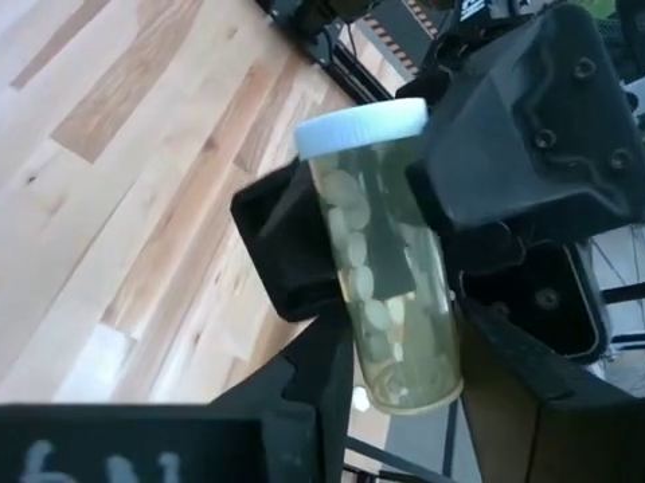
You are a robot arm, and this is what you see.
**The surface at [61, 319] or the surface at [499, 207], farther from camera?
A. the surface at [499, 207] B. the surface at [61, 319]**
B. the surface at [61, 319]

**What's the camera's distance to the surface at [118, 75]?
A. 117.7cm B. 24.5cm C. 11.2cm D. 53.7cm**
D. 53.7cm

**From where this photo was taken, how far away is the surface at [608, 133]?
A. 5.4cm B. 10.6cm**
B. 10.6cm

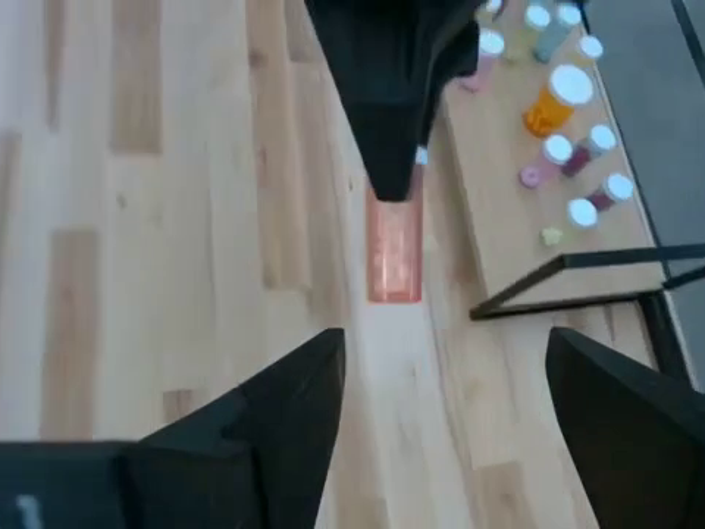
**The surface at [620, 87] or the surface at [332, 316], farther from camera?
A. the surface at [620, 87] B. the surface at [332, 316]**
A. the surface at [620, 87]

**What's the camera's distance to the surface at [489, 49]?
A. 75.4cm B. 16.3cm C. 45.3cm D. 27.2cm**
C. 45.3cm

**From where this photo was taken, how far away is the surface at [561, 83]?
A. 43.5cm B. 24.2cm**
A. 43.5cm

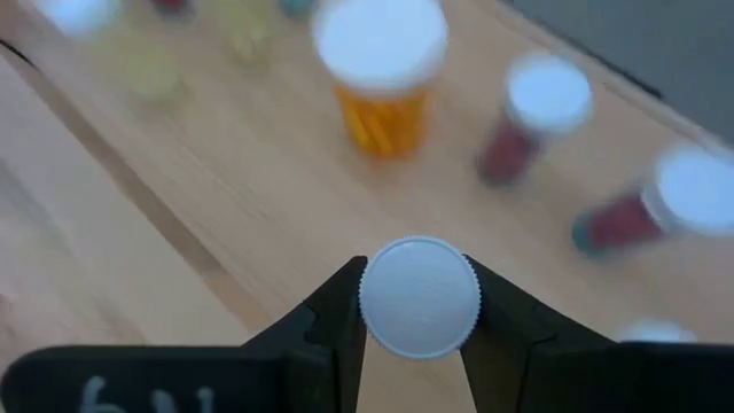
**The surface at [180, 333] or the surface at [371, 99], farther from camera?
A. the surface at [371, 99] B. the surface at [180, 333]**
B. the surface at [180, 333]

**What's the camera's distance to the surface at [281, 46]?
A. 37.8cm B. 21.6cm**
B. 21.6cm

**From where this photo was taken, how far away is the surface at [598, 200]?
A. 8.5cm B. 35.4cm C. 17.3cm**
C. 17.3cm

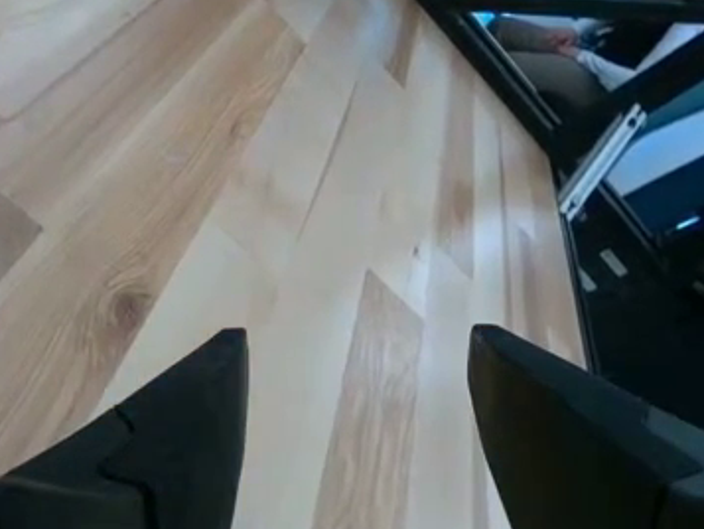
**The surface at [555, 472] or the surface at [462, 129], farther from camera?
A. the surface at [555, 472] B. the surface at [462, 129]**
B. the surface at [462, 129]

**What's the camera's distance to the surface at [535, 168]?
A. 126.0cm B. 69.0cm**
B. 69.0cm

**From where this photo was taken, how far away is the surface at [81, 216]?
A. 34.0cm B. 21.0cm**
B. 21.0cm

